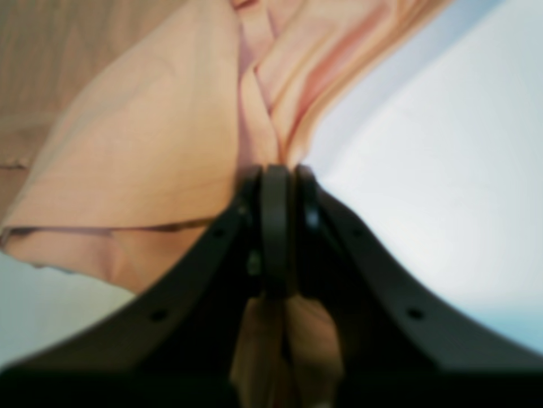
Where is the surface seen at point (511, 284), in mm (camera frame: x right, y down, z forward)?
(87, 29, 106)

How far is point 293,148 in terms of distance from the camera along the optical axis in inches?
5.01

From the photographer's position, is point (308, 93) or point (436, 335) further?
point (308, 93)

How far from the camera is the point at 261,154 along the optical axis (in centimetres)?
13.0

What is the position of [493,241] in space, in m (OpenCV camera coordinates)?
(0.083, 0.014, 0.111)

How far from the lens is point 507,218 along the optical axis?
0.110 meters

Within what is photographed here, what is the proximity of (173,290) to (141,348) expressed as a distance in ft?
0.053

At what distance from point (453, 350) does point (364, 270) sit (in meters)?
0.024

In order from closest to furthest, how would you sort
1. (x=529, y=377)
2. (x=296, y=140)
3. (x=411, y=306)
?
(x=529, y=377), (x=411, y=306), (x=296, y=140)

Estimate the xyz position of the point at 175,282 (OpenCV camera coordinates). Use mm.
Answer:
(-20, 17, 68)

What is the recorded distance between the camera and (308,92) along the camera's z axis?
13.0 centimetres

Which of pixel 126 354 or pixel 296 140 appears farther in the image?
pixel 296 140

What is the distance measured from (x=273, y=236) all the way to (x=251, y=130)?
0.058 m

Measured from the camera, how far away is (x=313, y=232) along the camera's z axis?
0.090 metres

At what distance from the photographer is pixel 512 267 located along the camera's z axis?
107mm

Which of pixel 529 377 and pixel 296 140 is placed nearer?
pixel 529 377

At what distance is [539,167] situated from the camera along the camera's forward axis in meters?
0.109

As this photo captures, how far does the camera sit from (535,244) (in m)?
0.106

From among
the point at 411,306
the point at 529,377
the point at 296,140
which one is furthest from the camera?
the point at 296,140

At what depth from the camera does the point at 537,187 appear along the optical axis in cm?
10.8

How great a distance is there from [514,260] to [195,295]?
0.112m

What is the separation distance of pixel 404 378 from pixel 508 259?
10.0cm
